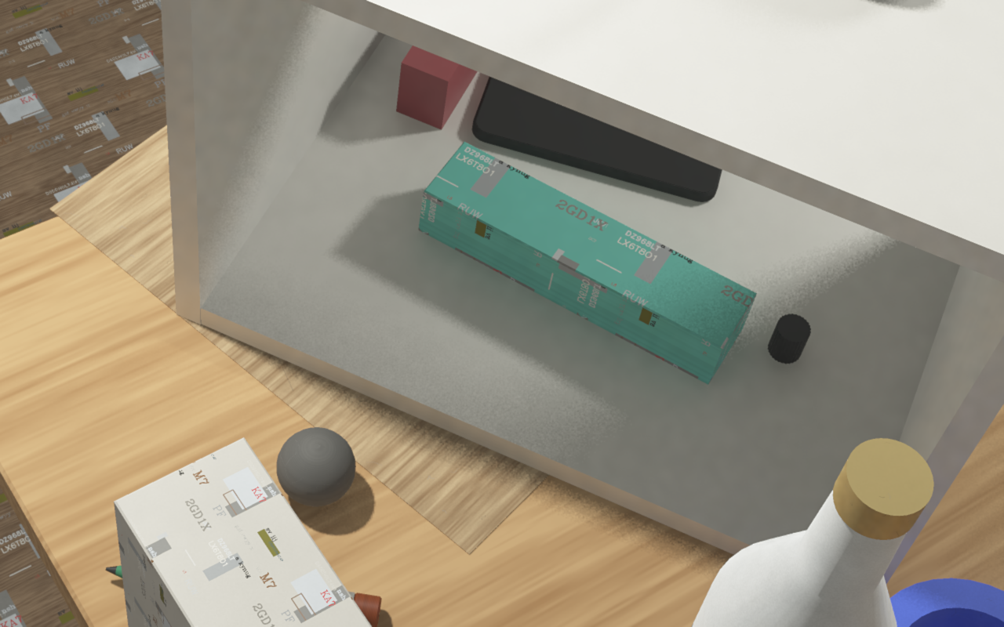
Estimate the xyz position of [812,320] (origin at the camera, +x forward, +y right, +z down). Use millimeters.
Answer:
(996, 173, 4)

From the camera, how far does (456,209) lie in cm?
96.7

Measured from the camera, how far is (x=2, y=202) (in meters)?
2.12

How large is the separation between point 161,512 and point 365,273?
0.32m

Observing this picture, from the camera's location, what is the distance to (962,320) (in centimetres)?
89.7

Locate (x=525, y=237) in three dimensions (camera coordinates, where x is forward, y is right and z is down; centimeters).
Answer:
(96.0, 1.2, -4.1)

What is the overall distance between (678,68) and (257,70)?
254mm

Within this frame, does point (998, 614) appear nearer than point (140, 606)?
No

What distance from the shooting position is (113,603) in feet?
2.84

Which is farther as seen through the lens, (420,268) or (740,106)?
(420,268)

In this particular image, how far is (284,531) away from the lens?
68.5 cm

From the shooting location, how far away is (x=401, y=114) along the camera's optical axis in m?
1.05

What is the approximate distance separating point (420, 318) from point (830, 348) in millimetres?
227

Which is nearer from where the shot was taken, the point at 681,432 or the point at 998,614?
the point at 998,614

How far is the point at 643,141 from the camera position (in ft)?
3.43

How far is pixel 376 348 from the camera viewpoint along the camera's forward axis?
0.95 meters

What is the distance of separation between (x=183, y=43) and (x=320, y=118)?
0.774ft

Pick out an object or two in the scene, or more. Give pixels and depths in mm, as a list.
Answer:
- box (585, 262): 955 mm
